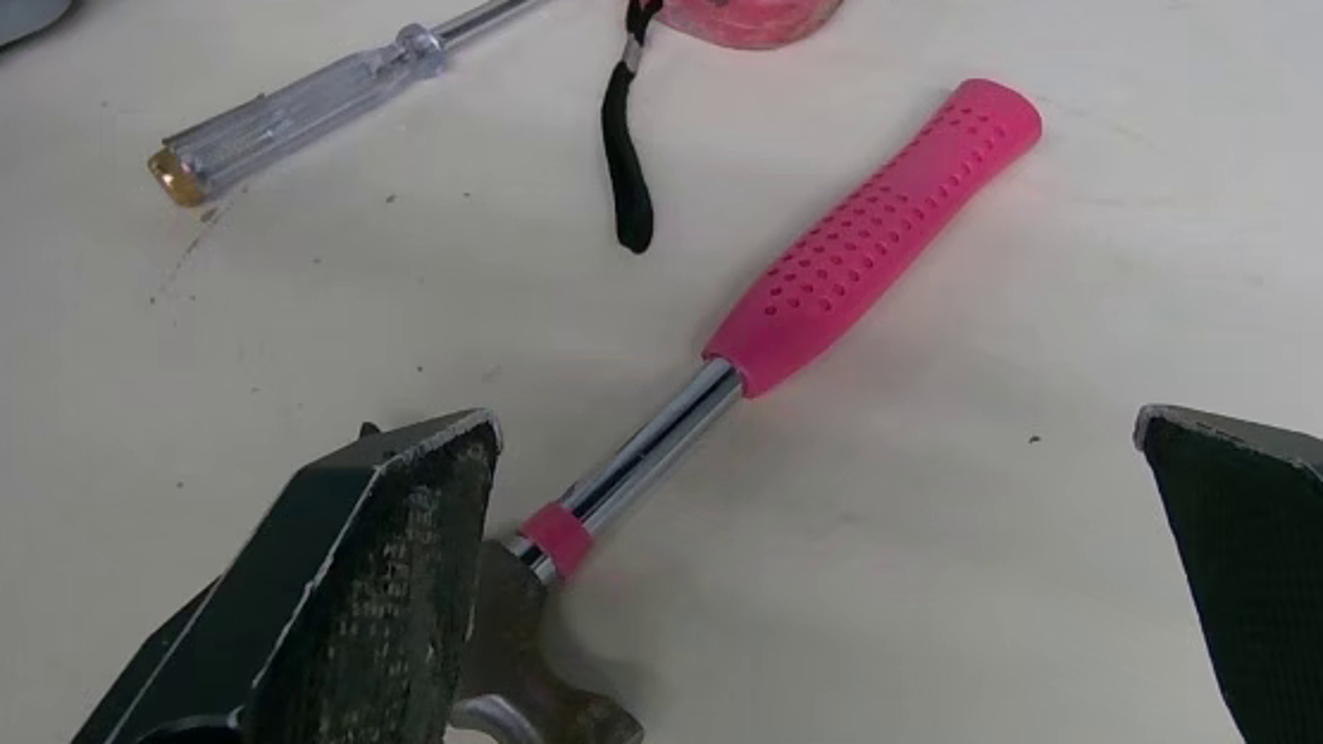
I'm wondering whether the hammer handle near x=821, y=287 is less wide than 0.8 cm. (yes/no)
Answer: No
